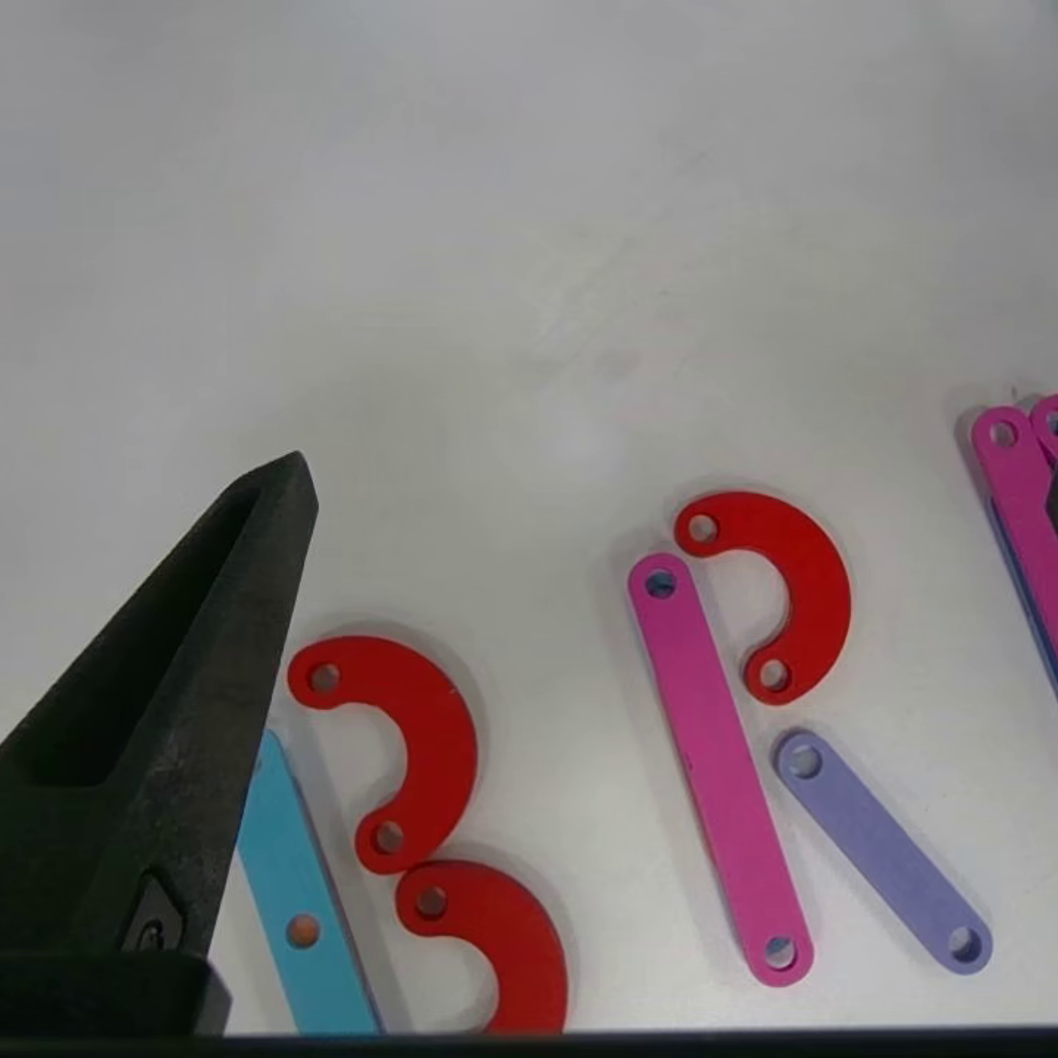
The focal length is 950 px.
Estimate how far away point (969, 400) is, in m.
0.318
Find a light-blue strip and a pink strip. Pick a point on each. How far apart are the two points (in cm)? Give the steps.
Light-blue strip: pixel (321, 974), depth: about 26.3 cm
Pink strip: pixel (673, 626), depth: about 28.9 cm
Offset across the image: about 13.7 cm
Depth offset = 28.9 - 26.3 = 2.6 cm
Straight-line distance = sqrt(offset across the image^2 + depth offset^2) = sqrt(13.7^2 + 2.6^2) = 13.9 cm
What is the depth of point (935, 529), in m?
0.309
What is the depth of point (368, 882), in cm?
27.9
